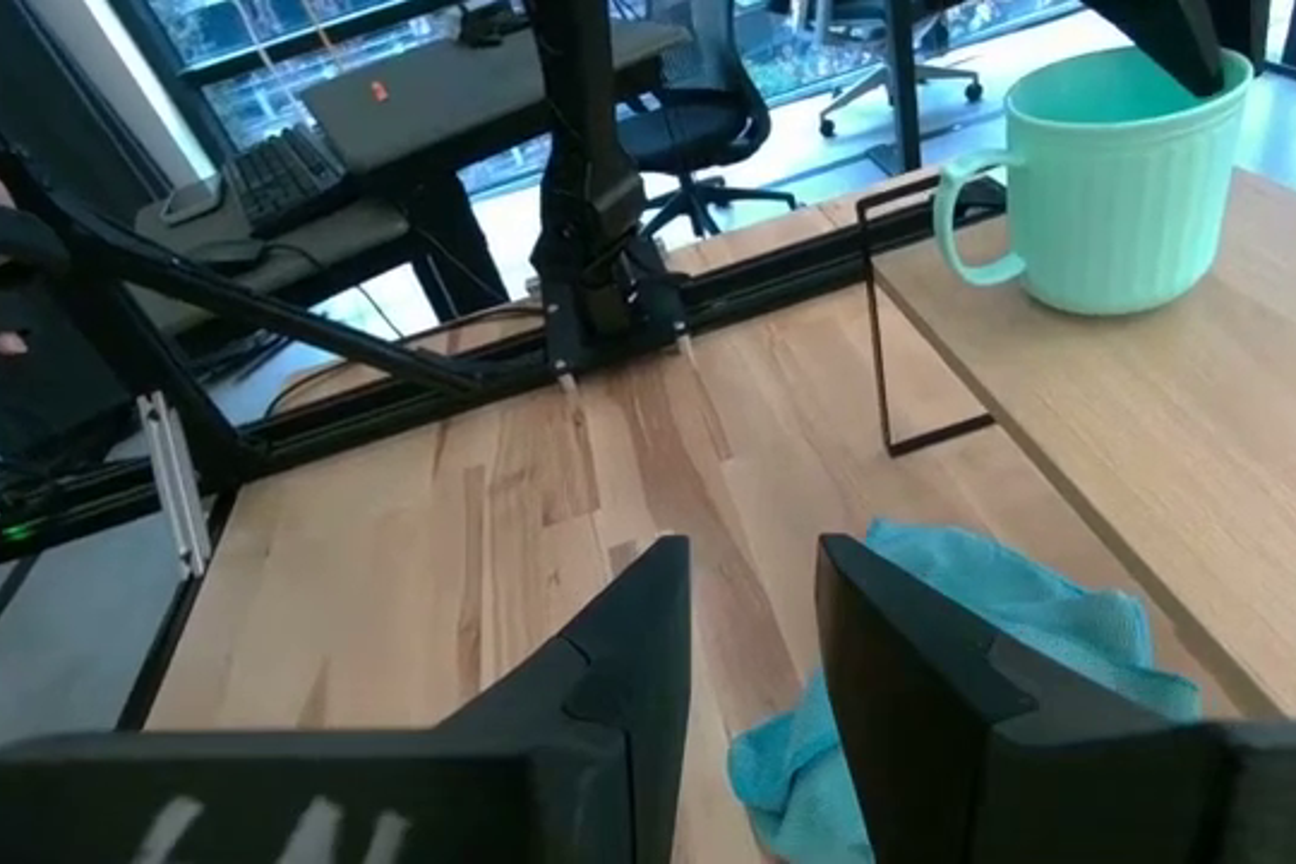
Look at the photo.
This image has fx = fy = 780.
Relative to the camera, the small teal mug @ x=1114, y=157 sits at a depth of 292 millimetres.
The blue-teal cloth @ x=1083, y=625 sits 367 millimetres from the camera.
To grasp the small teal mug @ x=1114, y=157, the gripper must open about 93 millimetres.
